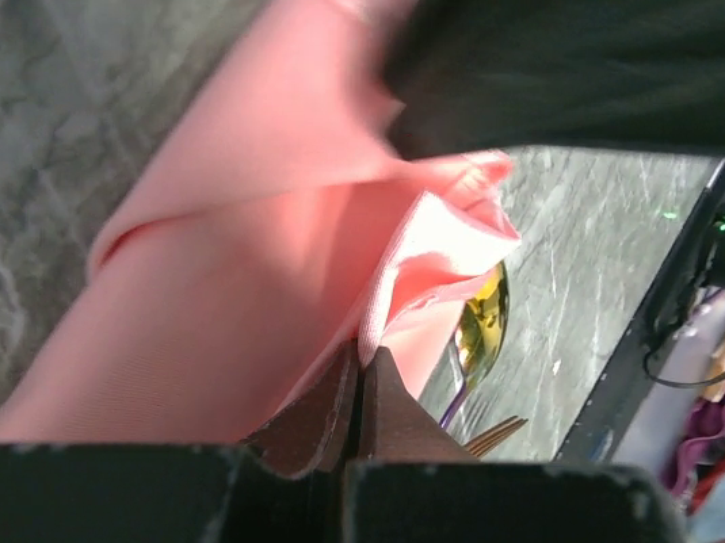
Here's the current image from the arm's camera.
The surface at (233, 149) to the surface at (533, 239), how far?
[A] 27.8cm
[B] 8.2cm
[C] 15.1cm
[C] 15.1cm
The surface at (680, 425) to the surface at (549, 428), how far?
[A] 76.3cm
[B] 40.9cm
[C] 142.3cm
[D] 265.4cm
[B] 40.9cm
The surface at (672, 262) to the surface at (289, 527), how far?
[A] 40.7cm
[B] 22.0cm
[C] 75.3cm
[A] 40.7cm
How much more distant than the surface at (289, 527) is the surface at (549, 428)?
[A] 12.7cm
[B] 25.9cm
[B] 25.9cm
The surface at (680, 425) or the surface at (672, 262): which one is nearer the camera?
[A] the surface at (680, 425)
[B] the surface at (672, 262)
[B] the surface at (672, 262)
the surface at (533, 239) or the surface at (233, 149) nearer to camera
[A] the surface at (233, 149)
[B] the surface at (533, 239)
[A] the surface at (233, 149)
